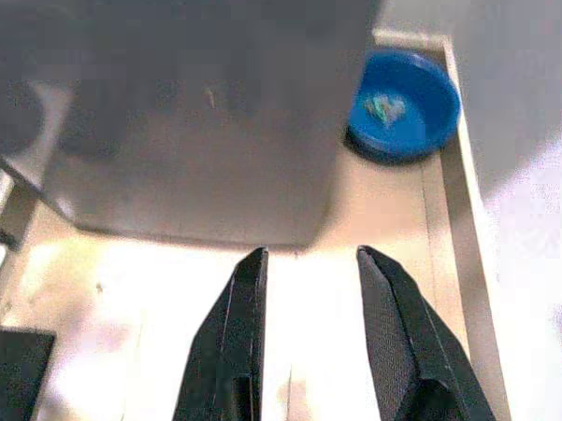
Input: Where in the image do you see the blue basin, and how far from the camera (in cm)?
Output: 401,105, 96.3 centimetres
